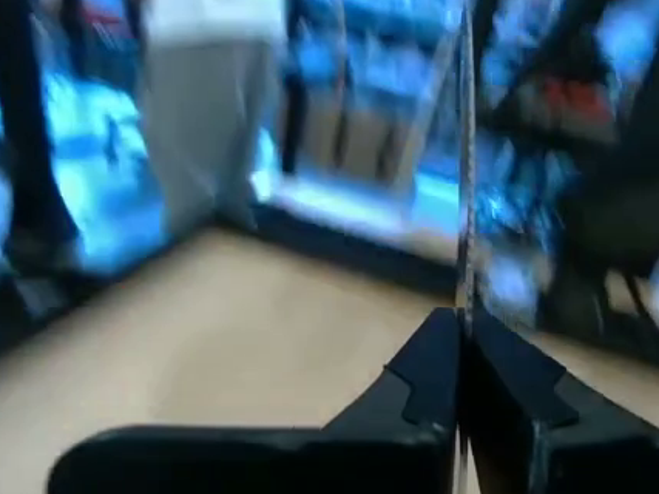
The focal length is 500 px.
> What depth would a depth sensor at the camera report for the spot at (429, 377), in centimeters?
7.0 cm
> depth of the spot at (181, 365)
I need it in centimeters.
35.6 cm
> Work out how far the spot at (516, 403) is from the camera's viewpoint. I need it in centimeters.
6.1 cm
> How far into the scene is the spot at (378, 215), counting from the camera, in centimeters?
57.7 cm
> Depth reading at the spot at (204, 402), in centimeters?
32.9 cm
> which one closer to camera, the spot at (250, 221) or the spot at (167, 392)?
the spot at (167, 392)
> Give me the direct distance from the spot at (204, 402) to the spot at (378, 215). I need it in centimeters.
31.3 cm
